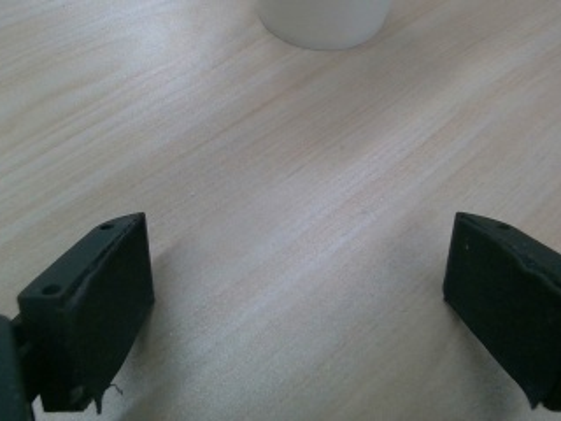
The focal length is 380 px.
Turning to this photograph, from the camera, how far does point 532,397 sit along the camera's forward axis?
0.233 ft

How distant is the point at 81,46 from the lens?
5.99 inches

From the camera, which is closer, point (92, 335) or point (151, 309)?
point (92, 335)

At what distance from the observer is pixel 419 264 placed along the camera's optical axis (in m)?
0.116

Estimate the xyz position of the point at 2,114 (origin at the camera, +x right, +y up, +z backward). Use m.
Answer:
(-0.102, 0.035, -0.134)

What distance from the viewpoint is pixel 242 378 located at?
0.098 meters

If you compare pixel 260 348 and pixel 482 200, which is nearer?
pixel 260 348

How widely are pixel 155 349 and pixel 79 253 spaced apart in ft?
0.141

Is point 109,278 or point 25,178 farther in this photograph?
point 25,178

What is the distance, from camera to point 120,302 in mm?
75

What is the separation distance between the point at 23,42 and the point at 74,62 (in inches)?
1.02

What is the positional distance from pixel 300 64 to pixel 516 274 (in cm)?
11.3

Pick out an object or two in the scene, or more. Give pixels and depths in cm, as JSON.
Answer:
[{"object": "cup", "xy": [323, 18], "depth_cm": 15.0}]

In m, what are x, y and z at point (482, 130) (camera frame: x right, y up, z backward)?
(0.073, 0.029, -0.142)

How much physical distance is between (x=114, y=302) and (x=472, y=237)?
0.253ft

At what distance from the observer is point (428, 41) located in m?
0.163

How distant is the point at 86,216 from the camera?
0.385 feet

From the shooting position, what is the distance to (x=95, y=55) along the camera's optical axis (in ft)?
0.492
